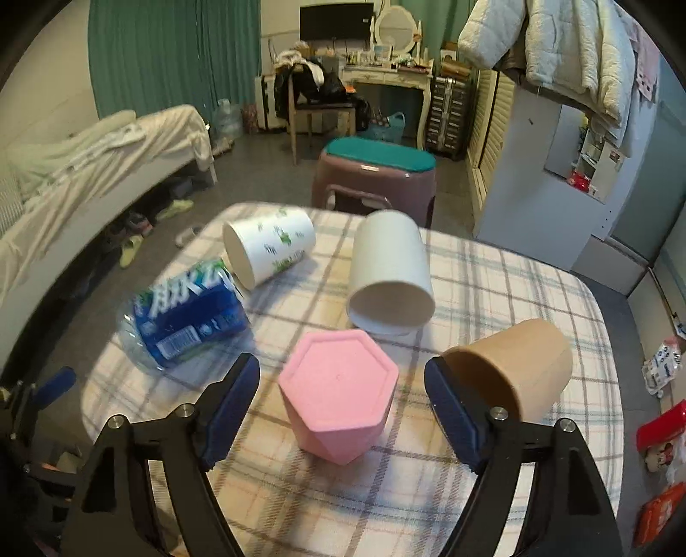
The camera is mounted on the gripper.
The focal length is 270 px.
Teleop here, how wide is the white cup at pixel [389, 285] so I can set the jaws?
Approximately 6.3 centimeters.

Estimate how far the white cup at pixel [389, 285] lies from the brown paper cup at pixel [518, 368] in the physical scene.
Approximately 10.4 centimeters.

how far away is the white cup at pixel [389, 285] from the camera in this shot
Approximately 18.7 centimeters.

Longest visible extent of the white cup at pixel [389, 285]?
Approximately 11.6 centimeters.

